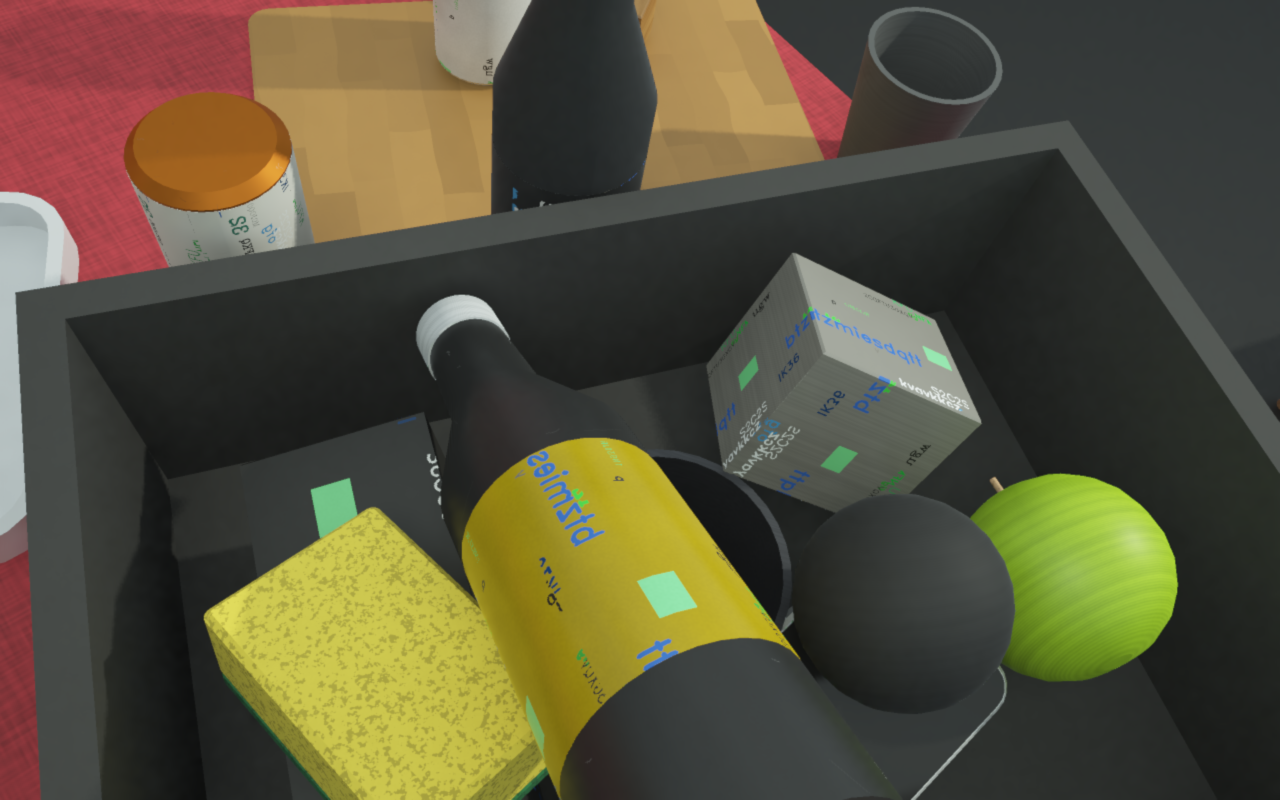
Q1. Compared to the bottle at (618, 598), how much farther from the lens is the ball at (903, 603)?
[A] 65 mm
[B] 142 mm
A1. A

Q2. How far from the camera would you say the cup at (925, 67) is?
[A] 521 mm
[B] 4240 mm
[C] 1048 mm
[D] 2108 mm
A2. A

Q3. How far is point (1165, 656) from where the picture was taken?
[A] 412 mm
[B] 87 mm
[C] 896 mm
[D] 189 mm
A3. A

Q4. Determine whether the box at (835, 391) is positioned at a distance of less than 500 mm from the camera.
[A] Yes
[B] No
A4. A

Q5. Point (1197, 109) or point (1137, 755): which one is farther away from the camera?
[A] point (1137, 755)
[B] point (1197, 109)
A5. B

